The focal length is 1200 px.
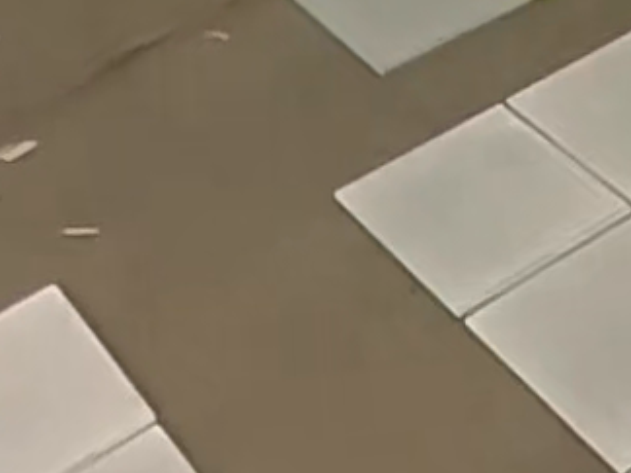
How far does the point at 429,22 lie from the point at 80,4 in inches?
24.63

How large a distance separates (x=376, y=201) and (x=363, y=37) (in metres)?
0.409

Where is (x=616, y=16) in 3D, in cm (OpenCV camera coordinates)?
(50.9, -37.2, 201.5)

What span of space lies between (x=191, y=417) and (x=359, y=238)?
359 mm

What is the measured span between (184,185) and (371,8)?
0.506 metres

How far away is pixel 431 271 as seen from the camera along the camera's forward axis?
166.7 centimetres

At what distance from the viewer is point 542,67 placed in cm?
191.8

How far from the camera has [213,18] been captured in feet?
7.067

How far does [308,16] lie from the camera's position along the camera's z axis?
6.978 ft

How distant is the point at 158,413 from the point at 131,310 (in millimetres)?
198

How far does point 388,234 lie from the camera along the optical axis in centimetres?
172.3

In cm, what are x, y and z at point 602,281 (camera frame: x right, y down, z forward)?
(38.6, 5.9, 158.4)

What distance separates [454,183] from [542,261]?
0.652ft

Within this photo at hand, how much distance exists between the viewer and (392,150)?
6.007 ft

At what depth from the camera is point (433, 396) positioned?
1497 mm

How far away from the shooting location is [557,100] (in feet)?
6.016

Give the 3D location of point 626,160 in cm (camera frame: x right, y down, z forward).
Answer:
(45.4, -11.2, 173.1)

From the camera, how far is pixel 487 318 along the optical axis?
5.268ft
